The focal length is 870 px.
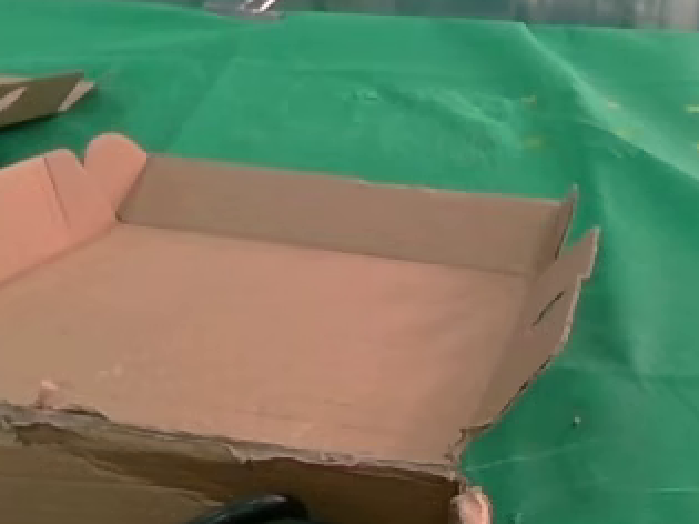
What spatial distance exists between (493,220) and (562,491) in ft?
0.505

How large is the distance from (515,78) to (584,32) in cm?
11.0

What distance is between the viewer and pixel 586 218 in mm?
443

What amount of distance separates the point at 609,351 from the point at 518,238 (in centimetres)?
7.7

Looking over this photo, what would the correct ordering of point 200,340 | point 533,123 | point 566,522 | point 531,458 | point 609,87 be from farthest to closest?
point 609,87 > point 533,123 > point 200,340 > point 531,458 > point 566,522

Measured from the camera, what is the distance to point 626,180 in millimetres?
472

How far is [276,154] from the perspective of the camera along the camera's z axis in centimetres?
52.9

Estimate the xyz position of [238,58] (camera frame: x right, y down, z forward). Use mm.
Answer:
(-80, -150, 654)

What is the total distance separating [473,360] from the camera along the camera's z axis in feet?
1.076

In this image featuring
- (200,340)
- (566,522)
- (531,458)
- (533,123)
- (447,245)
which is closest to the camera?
(566,522)

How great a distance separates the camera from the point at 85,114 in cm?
58.9

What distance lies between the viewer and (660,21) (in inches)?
100.61

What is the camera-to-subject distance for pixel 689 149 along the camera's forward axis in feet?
1.632

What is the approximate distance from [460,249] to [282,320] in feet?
0.325

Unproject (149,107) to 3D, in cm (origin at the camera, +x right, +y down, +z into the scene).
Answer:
(-12.9, -10.2, 59.0)

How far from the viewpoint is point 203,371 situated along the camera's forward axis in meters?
0.325

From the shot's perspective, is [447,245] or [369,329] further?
[447,245]

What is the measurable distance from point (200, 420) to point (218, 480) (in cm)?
2.2

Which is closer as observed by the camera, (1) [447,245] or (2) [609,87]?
(1) [447,245]

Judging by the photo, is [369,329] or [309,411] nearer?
[309,411]

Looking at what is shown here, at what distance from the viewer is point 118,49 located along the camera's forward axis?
68.1 centimetres

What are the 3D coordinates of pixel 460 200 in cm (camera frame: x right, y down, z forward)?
(5.5, -3.0, 42.8)

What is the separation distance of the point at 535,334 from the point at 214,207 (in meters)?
0.221
